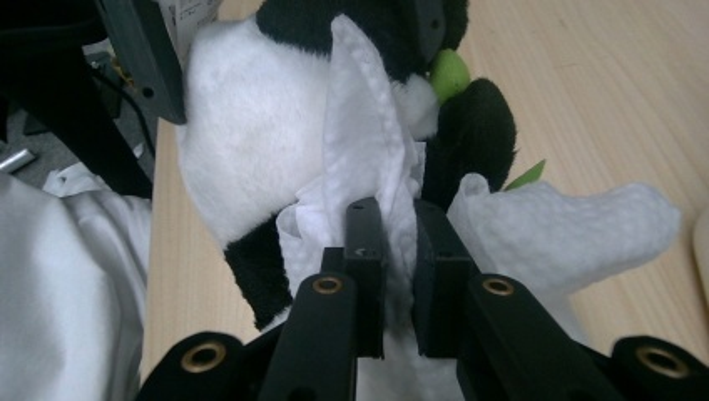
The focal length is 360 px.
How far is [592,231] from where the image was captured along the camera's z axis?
0.291 feet

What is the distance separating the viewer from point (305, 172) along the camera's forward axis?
0.403 ft

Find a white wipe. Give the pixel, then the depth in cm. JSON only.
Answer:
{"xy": [368, 141], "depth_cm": 9.3}

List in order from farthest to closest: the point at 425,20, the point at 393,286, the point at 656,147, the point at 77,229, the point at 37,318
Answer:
the point at 77,229, the point at 37,318, the point at 656,147, the point at 425,20, the point at 393,286

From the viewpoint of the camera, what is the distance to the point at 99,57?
1173mm

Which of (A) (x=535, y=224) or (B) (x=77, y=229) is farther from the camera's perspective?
(B) (x=77, y=229)

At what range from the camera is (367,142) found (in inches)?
3.67

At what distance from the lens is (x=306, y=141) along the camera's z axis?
12.9 cm

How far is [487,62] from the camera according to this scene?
0.292 m

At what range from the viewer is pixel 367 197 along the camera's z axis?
0.316 ft

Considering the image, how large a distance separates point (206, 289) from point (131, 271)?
145 mm

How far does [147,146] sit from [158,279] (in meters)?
1.019

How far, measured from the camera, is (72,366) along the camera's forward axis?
0.875 feet

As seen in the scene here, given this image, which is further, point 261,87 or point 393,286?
point 261,87

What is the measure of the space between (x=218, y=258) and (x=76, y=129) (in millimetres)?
293

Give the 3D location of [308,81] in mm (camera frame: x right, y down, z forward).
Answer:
(-16, -41, 125)

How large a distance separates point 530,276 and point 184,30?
0.132 metres

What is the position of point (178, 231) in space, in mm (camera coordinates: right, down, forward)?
(-122, 21, 251)
